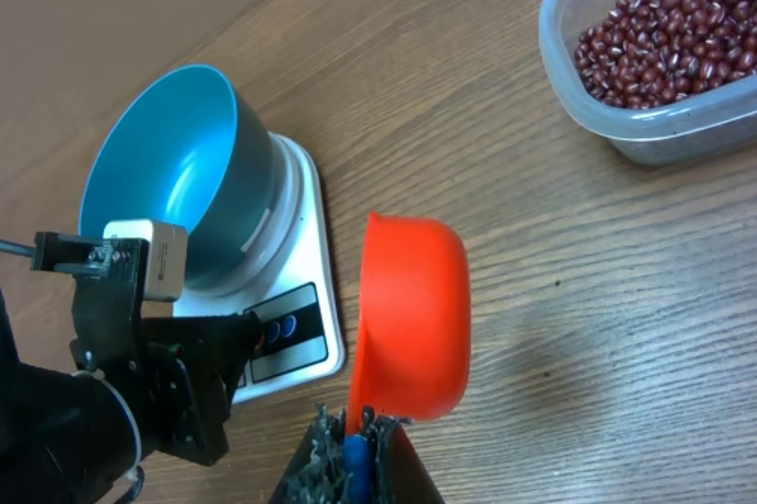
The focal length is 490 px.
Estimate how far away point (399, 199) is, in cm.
35.2
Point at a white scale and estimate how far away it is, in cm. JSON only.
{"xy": [279, 286], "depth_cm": 35.4}
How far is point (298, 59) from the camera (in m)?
0.469
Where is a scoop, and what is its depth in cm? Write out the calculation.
Location: (413, 357)
Edges: (360, 323), (470, 333)
Size in pixels = sqrt((470 - 360)^2 + (333 - 323)^2) = 110 px
Actual size: about 2.5 cm
Distance = focal length * actual size / size in pixels = 490 * 2.5 / 110 = 11.1 cm
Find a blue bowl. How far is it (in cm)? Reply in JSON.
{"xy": [182, 166], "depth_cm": 41.7}
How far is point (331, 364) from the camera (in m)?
0.320
